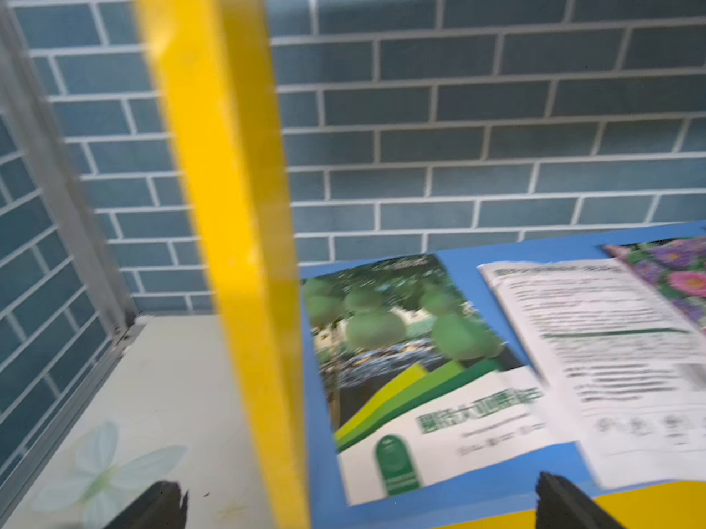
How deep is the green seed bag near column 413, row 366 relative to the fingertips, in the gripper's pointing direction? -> 10.0 cm
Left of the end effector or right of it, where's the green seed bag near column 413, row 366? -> Right
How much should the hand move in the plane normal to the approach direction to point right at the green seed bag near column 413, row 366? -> 3.1 cm right and 4.8 cm down
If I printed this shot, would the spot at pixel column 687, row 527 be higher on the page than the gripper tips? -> No
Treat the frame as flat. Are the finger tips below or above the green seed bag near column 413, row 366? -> Below
